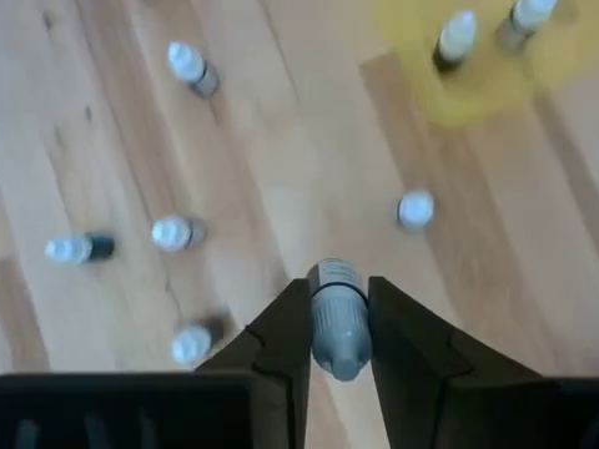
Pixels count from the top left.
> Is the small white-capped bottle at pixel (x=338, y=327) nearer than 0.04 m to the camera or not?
No.
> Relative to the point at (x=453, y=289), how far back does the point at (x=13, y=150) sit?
0.042 m behind.
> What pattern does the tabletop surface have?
It has a wood-grain pattern of lighter and darker planks.
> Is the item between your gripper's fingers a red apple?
No, the item between my gripper's fingers is a small bottle with a pale cap.
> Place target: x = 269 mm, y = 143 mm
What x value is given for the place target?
269 mm
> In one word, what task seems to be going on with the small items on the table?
Sorting
